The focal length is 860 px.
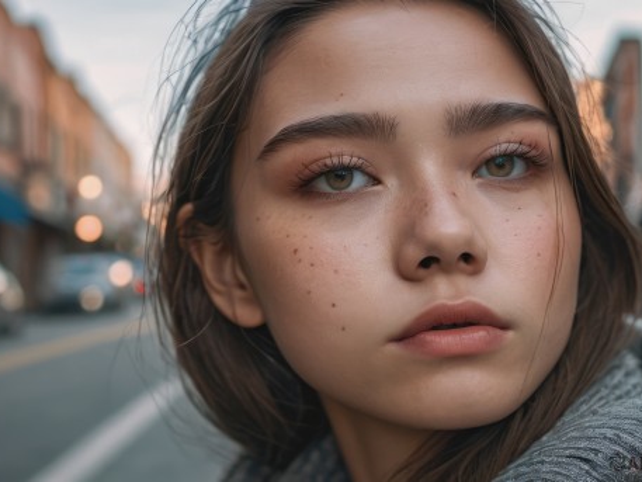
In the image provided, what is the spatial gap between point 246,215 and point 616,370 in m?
0.63

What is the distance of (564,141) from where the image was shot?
134 centimetres

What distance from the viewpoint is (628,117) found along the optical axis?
2965 mm

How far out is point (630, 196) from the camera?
2139mm

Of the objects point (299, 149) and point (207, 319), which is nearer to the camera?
point (299, 149)

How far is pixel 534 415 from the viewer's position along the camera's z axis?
1245 millimetres

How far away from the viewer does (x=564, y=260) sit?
1.28 m

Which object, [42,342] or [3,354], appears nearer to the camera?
[3,354]

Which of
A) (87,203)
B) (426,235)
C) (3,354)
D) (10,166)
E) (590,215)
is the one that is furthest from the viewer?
(87,203)

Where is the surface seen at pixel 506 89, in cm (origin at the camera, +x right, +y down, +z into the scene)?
(28, -23, 130)

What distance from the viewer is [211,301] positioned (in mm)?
1673

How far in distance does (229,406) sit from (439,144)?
2.53ft

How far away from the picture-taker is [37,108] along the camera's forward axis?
32.5 metres

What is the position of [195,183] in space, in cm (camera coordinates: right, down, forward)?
(-23, -11, 157)

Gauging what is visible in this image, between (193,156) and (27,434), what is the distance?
454 cm

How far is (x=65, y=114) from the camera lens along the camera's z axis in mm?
37200

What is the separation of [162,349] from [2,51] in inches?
1117

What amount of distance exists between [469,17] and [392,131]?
24cm

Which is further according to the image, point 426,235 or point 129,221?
point 129,221

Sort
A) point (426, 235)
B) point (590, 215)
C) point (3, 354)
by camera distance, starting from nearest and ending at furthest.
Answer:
point (426, 235) → point (590, 215) → point (3, 354)

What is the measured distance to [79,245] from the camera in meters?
37.8

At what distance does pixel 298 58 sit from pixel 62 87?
122 feet

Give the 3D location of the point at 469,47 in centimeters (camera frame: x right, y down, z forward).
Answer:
(23, -29, 131)
